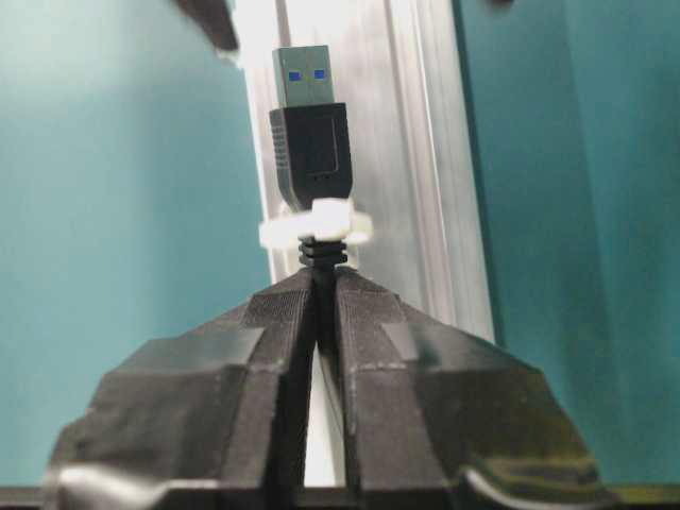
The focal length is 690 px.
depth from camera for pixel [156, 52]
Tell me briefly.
From the lens, pixel [156, 52] is about 8.6 in away.
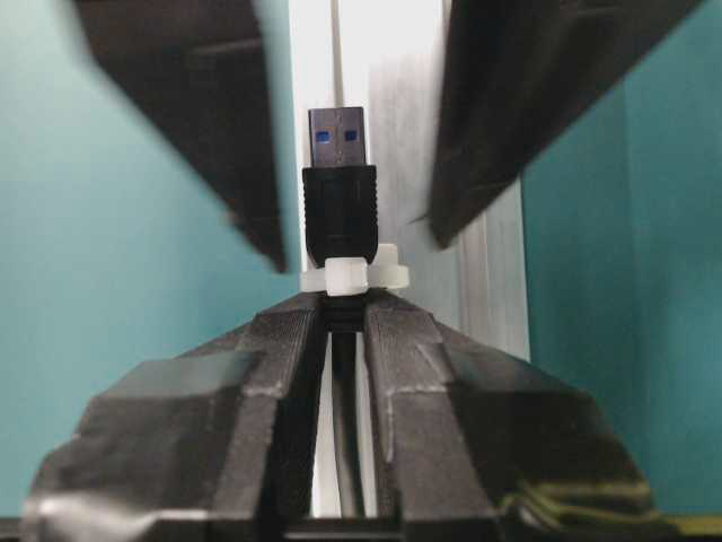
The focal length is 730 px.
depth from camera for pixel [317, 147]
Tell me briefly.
From the lens, pixel [317, 147] is about 6.1 in away.
